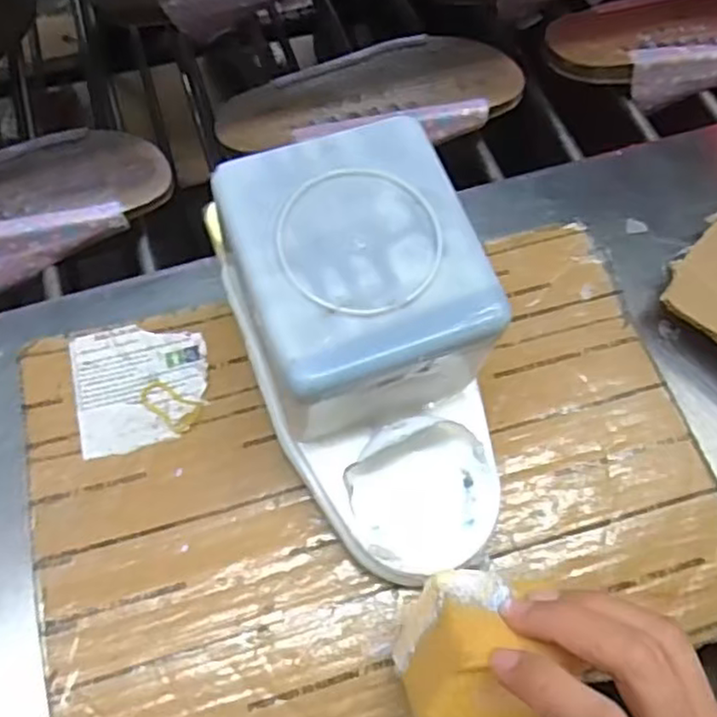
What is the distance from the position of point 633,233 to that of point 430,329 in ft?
0.739

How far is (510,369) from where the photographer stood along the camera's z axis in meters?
0.378

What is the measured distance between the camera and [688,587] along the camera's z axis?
0.335 m

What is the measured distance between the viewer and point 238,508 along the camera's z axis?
0.344 metres

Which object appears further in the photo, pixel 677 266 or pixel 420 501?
pixel 677 266

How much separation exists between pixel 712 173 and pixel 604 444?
21.0 cm

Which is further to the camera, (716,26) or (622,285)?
(716,26)

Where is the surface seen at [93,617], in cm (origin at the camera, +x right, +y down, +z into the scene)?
(-12.4, 12.1, 31.9)

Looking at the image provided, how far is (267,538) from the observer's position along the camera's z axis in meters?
0.338

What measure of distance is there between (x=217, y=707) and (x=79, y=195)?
0.315 meters

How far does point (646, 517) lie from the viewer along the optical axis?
348 millimetres

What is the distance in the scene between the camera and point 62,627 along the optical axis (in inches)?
12.45

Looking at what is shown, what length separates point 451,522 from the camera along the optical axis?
0.315 metres

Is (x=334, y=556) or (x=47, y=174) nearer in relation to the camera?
(x=334, y=556)

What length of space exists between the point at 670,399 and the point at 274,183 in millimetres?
245

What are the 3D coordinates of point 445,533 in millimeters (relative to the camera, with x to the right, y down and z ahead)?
(40, 80, 313)

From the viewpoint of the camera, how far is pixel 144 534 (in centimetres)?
34.0

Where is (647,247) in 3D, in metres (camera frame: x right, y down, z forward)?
(0.177, -0.068, 0.419)

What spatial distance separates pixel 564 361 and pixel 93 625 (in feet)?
0.904

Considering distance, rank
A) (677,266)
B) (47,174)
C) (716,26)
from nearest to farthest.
1. (677,266)
2. (47,174)
3. (716,26)

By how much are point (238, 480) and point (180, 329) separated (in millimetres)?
97

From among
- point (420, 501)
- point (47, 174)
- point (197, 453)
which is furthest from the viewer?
point (47, 174)

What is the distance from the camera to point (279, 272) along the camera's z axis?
0.877 ft
